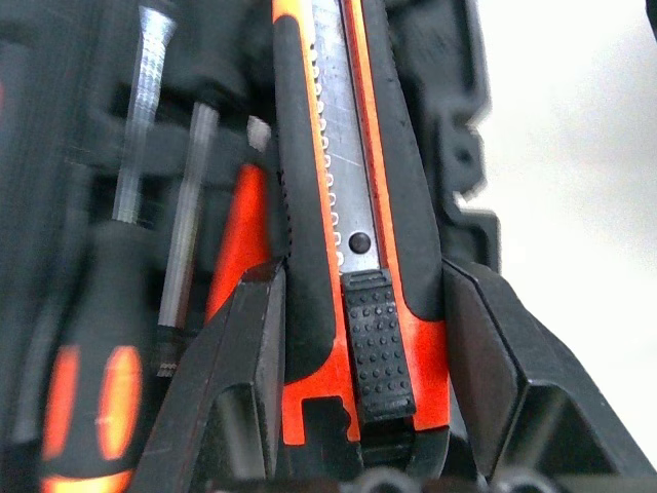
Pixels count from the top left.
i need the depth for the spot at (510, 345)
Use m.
Around 0.065 m

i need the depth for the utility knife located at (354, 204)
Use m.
Around 0.103 m

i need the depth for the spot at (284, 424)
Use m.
Around 0.089 m

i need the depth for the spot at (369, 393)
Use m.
Around 0.089 m

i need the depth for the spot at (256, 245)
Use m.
Around 0.114 m

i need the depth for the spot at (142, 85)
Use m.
Around 0.142 m

